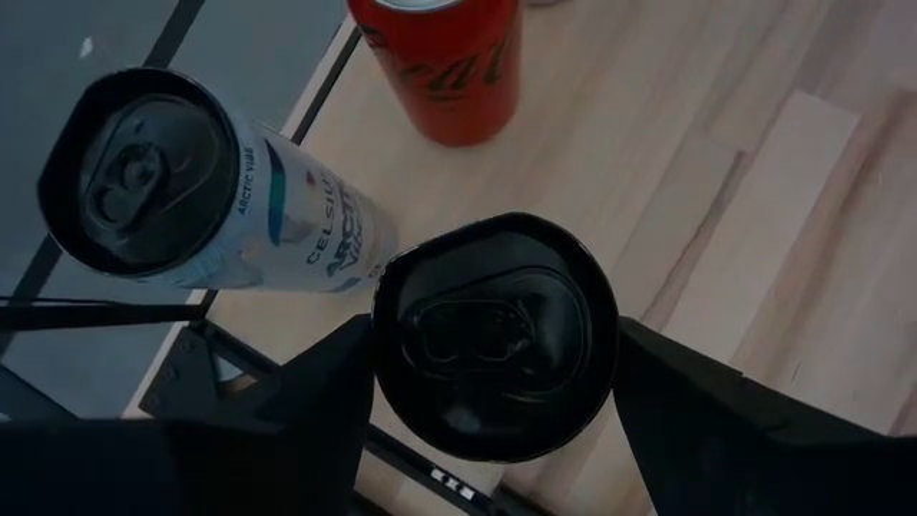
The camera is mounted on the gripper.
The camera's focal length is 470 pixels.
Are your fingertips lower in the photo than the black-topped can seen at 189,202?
Yes.
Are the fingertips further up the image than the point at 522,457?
Yes.
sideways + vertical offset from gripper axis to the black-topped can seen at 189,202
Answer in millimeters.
It's 78 mm to the left and 30 mm up.
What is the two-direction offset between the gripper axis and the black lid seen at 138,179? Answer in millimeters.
In the gripper's frame, pointing the fingers straight at the black lid seen at 138,179 calls for a shift of 92 mm to the left and 35 mm up.
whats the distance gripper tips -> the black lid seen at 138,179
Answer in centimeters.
Distance is 10.0 cm.
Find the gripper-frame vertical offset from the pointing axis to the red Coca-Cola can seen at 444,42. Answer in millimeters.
It's 72 mm up in the gripper's frame.
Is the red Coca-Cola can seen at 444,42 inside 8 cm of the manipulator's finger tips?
No.
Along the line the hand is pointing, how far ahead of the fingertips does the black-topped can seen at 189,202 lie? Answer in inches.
0.7 in or so.
